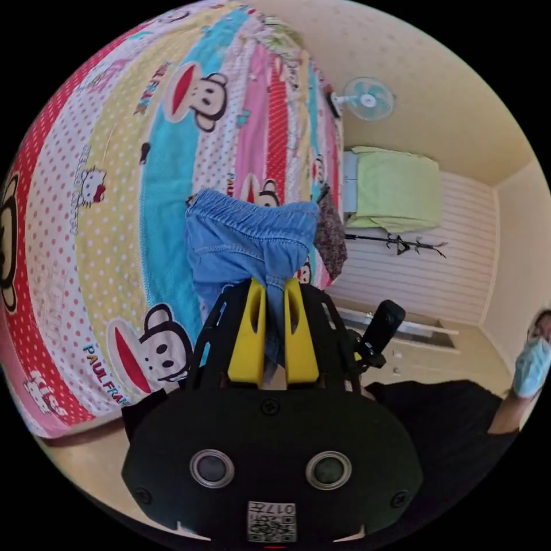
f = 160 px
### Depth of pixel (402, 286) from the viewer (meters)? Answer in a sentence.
Seen from the camera, pixel (402, 286) lies at a depth of 2.155m.

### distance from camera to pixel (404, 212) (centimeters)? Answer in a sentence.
Pixel (404, 212) has a depth from the camera of 157.3cm.

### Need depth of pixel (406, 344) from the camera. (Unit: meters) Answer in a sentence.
The z-distance from the camera to pixel (406, 344) is 1.586m.

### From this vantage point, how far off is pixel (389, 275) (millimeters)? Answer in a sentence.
From where the picture was taken, pixel (389, 275) is about 2257mm away.

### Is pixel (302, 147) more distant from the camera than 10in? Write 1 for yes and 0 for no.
1

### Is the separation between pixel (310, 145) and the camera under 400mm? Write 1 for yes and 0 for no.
0

